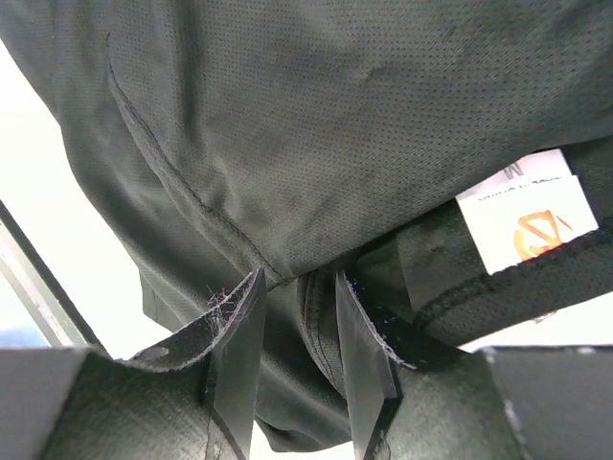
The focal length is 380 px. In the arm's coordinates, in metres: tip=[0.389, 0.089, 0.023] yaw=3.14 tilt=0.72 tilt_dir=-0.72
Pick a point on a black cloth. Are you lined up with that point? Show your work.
Black cloth: at (301, 139)
Where the gripper would land if lowered straight down: (299, 283)
Offset right in the image ≈ 0.005 m
Offset up in the image ≈ 0.057 m
Image right, in the arm's axes = (cos(yaw), sin(yaw)) = (cos(3.14), sin(3.14)) = (-1.000, 0.002)
Image up, in the arm's axes = (-sin(yaw), cos(yaw)) = (-0.002, -1.000)
Move = offset right · image right + offset up · image up = 0.005 · (-1.000, 0.002) + 0.057 · (-0.002, -1.000) = (-0.005, -0.057) m
Target = tip + move = (0.389, 0.089) + (-0.005, -0.057) = (0.384, 0.032) m
Length of the move = √((-0.005)² + (-0.057)²) = 0.057 m
Lined up (within 0.02 m)? 0.057 ≥ 0.02, so no
